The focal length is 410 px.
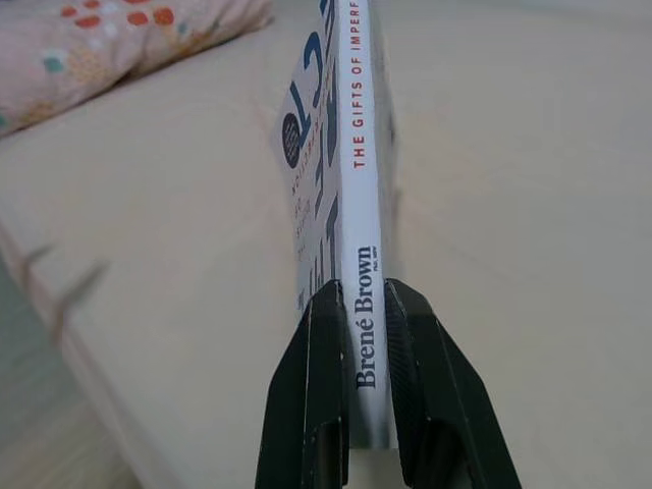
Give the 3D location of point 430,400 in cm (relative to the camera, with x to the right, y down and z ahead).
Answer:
(1.8, 2.7, 6.8)

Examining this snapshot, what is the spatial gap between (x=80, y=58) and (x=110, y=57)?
0.042m

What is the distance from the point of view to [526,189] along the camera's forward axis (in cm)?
30.2

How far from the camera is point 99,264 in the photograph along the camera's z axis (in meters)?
0.305

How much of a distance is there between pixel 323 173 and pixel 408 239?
0.138 m

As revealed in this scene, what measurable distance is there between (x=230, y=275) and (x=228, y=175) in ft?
0.436

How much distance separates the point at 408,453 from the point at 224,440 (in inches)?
5.85

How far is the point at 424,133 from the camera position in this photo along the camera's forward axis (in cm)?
38.4

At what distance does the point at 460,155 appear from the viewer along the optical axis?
0.349 metres

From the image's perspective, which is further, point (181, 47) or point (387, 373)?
point (181, 47)

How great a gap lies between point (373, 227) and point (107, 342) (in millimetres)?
215

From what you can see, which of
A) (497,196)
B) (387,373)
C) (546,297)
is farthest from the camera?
(497,196)

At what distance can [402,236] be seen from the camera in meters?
0.278

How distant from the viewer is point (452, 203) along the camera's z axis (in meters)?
0.299

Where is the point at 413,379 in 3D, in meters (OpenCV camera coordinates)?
(0.016, 0.026, 0.075)

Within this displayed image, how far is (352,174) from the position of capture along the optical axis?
0.119 m

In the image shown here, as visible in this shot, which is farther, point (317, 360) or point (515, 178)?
point (515, 178)

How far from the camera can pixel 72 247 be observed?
0.328 meters

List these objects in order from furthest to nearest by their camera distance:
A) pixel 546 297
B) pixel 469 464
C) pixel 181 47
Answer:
1. pixel 181 47
2. pixel 546 297
3. pixel 469 464

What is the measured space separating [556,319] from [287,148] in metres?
0.183

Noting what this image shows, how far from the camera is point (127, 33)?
0.655 metres

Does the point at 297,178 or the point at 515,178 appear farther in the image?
the point at 515,178

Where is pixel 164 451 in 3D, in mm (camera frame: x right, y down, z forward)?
(-79, 105, 202)
